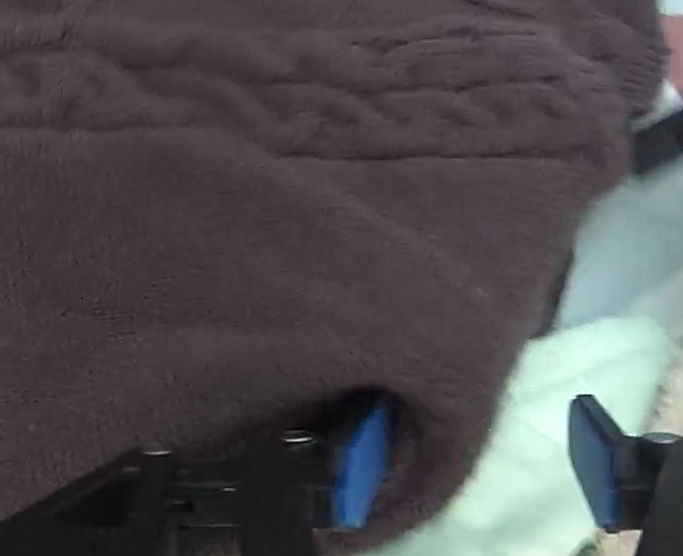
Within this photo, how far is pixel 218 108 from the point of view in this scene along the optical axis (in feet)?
0.567

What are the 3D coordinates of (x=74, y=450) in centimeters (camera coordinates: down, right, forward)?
(3.9, -6.4, 13.9)

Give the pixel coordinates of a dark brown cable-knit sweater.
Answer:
(163,100)

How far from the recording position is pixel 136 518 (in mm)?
86

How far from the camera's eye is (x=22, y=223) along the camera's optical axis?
14.5 cm

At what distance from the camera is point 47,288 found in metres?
0.147

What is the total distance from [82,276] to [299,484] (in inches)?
3.29

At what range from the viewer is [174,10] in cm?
18.0

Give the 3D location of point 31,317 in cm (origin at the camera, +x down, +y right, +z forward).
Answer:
(0.9, -7.7, 14.5)

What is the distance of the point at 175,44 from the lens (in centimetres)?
17.0

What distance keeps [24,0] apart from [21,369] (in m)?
0.107

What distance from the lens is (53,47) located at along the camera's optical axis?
0.531 feet

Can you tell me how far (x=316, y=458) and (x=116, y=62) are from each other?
4.82 inches

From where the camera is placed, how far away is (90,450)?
139mm
